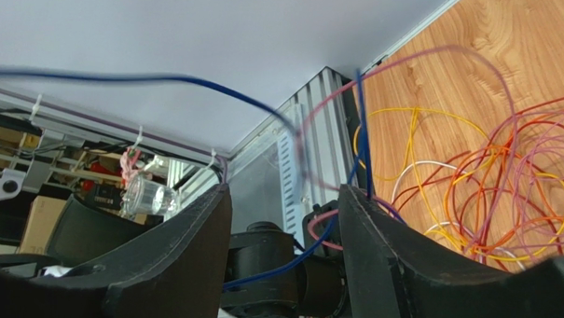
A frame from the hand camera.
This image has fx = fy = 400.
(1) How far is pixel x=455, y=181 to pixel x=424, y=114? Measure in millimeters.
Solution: 89 mm.
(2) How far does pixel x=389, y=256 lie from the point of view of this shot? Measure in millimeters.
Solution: 79 mm.
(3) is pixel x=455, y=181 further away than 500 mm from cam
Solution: No.
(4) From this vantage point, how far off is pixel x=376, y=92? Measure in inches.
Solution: 19.7 in.
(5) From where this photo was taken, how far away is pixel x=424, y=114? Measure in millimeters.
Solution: 430 mm.
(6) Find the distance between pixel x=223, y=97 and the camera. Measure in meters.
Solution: 0.647 m.
